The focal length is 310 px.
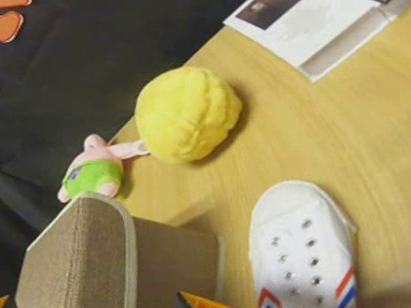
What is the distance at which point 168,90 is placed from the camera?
0.381 metres

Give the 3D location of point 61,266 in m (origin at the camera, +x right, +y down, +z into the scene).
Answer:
(-0.117, 0.109, 0.217)

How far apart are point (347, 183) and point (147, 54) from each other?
640 mm

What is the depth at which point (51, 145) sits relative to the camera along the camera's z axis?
0.931 metres

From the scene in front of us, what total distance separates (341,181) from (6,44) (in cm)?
79.1

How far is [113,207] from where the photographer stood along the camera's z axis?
0.260 m

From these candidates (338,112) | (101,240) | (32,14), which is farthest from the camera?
(32,14)

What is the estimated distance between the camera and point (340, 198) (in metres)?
0.243

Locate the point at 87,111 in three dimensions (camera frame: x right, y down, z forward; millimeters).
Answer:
(-338, -150, 851)

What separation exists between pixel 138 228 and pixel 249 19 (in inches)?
16.70

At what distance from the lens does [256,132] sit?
0.375m

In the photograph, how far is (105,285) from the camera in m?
0.206

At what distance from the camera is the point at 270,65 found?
41.4 centimetres

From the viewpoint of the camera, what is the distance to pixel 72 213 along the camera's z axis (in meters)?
0.252

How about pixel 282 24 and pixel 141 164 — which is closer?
pixel 282 24

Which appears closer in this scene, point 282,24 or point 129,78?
point 282,24

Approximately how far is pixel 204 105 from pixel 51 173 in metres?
0.895
